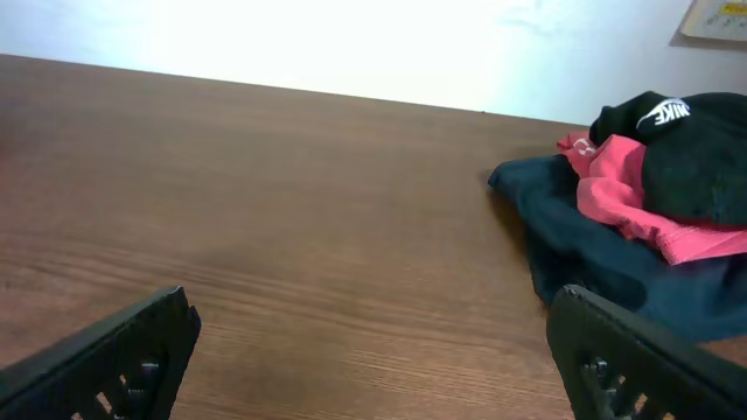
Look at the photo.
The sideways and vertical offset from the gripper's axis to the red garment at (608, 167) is 7.9 in right and 1.2 in down.
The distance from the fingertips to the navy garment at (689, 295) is 10.7 in.
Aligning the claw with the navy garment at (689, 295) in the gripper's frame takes 8.5 in right and 3.5 in down.
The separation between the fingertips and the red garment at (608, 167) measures 12.2 in.
